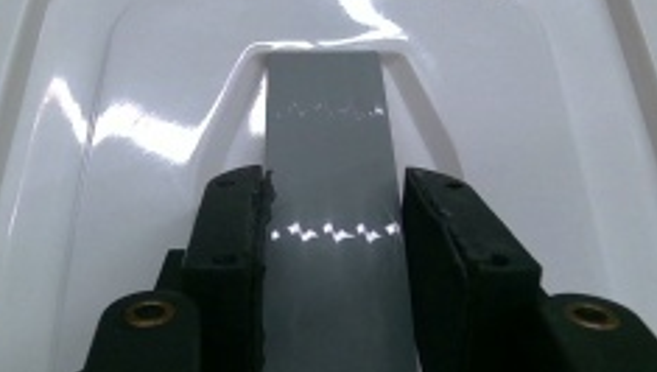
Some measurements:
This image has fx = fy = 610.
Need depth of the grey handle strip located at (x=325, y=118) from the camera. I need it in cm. The depth is 11.1cm.
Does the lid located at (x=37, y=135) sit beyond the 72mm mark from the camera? Yes
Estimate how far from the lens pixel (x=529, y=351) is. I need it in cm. Approximately 7.3cm.
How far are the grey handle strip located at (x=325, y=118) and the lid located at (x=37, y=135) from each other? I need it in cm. Roughly 6.0cm in a straight line.
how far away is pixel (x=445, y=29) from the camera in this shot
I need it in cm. About 14.6cm.
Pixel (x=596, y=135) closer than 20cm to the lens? Yes
